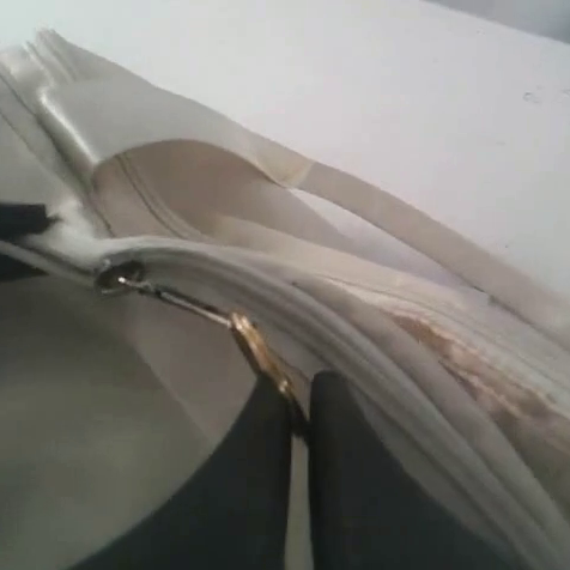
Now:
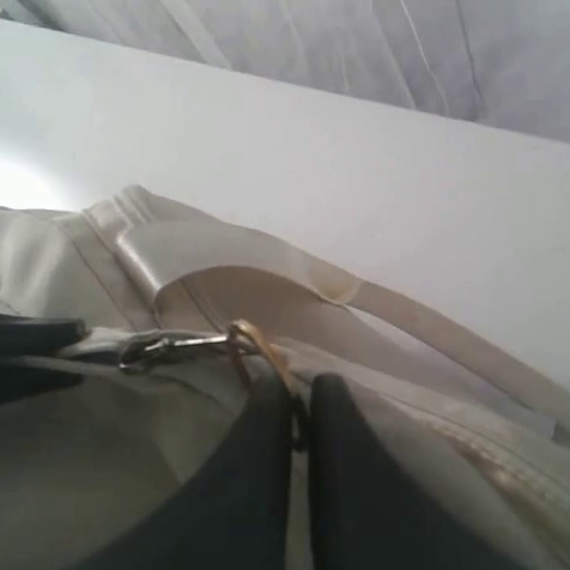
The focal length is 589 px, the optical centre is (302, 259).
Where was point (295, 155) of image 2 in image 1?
[209, 17]
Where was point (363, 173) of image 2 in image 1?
[284, 44]
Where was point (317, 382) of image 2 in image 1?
on the gripper
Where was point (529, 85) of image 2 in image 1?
out of view
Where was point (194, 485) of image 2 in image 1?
on the gripper
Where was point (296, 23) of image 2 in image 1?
out of view
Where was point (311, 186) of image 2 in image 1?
[226, 55]
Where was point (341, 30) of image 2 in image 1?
out of view
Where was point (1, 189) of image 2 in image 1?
out of view
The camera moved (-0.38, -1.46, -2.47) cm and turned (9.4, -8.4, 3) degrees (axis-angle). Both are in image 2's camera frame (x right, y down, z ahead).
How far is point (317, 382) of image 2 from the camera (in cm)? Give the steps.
Same point in image 1: it moves with the camera, so can't triangulate
Depth ≈ 11.1 cm
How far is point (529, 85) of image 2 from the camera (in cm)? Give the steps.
Same point in image 1: out of view, so can't triangulate
Depth ≈ 49.4 cm
